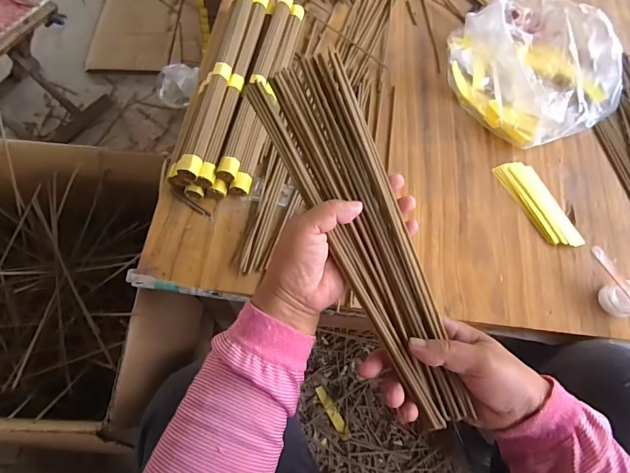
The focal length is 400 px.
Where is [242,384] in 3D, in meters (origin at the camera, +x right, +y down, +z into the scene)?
(-0.055, 0.113, 0.303)

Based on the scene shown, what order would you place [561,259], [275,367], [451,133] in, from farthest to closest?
[451,133] → [561,259] → [275,367]

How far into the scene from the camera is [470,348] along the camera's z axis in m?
0.295

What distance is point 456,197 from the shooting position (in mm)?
489

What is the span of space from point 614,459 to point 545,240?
243 mm

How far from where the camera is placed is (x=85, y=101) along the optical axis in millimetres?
1080

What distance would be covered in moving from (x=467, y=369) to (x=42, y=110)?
48.59 inches

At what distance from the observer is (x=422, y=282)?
1.066 ft

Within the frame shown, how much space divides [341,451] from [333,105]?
669 millimetres

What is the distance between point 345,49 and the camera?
1.884 feet

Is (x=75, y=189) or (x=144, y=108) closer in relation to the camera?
(x=75, y=189)

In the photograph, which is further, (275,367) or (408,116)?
(408,116)

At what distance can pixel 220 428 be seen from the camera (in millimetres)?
291

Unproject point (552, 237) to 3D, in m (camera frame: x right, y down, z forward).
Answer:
(0.279, 0.001, 0.465)

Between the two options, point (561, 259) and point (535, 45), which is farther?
point (535, 45)

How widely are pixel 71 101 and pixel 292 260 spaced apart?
1.070 meters

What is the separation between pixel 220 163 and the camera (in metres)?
0.458

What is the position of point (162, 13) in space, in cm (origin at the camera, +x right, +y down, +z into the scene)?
(-46.1, -67.4, 119.9)

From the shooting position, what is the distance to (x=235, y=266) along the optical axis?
445 millimetres

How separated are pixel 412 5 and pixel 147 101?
29.69 inches

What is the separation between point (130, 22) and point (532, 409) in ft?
4.495

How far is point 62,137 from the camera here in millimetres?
1045

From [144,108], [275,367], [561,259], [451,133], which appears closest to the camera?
[275,367]
